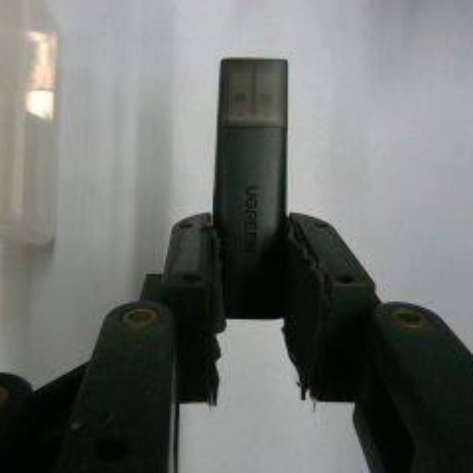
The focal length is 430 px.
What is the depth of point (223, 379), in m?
0.222
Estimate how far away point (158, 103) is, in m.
0.237
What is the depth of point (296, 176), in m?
0.230
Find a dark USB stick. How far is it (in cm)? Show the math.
Pixel: (251, 158)
Opposite edges: (247, 318), (252, 60)
Apparent size = √((252 - 247)² + (318 - 60)²) = 258 px
Real size ≈ 5.3 cm
Distance = focal length · real size / apparent size = 430 · 5.3 / 258 = 8.8 cm
